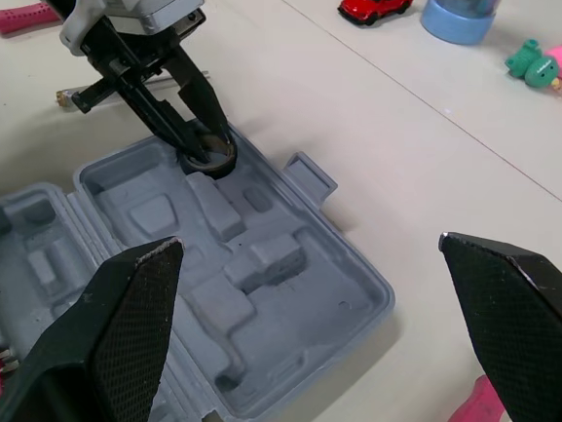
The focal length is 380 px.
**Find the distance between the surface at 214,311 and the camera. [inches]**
9 inches

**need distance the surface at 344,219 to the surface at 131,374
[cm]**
22 centimetres

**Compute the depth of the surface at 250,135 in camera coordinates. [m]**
0.32 metres

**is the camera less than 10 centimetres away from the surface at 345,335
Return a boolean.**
False

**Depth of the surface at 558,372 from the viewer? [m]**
0.06 metres

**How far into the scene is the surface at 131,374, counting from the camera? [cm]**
7 centimetres

